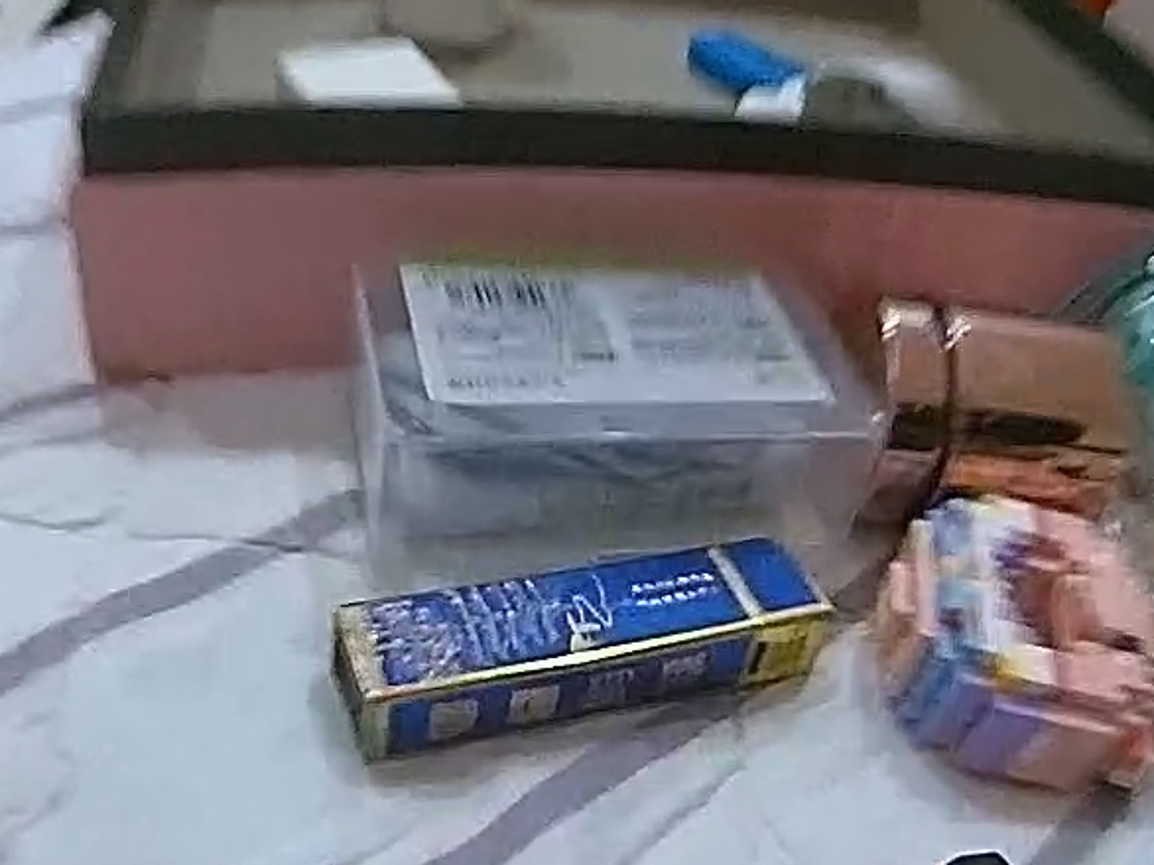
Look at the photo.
Operator: If the pink block toy were pushed sideways toward the image's middle, would it go right or left?
Robot: left
Operator: To tow the pink block toy toward the nearer side edge of the picture, do you pull it left?
Robot: no
